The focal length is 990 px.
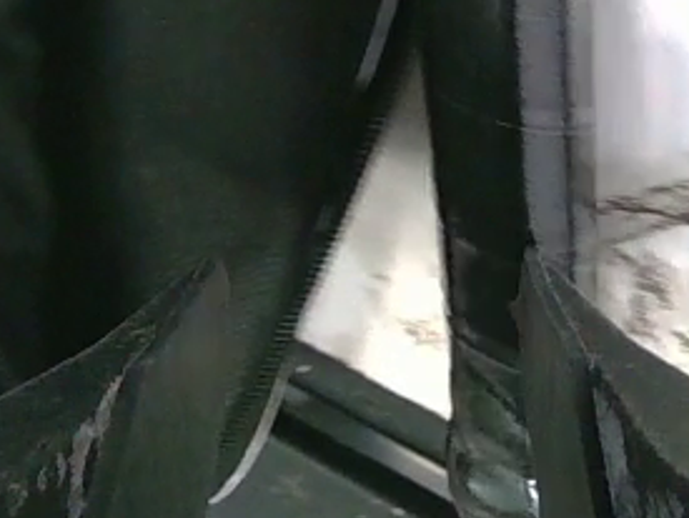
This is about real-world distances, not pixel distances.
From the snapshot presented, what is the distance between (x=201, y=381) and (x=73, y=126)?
6.4cm

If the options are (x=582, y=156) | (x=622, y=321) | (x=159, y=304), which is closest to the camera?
(x=159, y=304)

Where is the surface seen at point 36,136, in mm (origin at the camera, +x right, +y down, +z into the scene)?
(-51, -21, 166)

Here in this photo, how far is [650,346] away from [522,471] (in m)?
0.034

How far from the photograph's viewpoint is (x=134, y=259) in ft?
0.605

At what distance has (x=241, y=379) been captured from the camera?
188mm

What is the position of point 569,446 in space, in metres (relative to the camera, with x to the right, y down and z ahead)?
(0.024, 0.020, 0.107)

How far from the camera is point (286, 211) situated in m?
0.183

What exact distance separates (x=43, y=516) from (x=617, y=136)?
11.8 cm

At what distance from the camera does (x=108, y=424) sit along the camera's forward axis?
94 millimetres

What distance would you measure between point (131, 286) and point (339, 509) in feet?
0.319

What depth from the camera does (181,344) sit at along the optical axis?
12.0 cm

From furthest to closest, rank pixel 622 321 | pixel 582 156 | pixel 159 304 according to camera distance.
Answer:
pixel 622 321 → pixel 582 156 → pixel 159 304

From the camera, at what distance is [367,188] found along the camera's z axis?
0.653 feet

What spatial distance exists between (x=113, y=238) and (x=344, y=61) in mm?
53

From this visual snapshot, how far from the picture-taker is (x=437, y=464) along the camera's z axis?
0.231 m

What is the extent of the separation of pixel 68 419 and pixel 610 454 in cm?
4.9

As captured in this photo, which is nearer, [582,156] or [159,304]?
[159,304]

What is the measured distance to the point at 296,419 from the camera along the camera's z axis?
0.247 meters

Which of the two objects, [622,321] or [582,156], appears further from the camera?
[622,321]

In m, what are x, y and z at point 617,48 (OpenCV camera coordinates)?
(0.045, -0.035, 0.157)

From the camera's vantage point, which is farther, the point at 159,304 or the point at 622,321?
the point at 622,321

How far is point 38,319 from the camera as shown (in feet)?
0.591
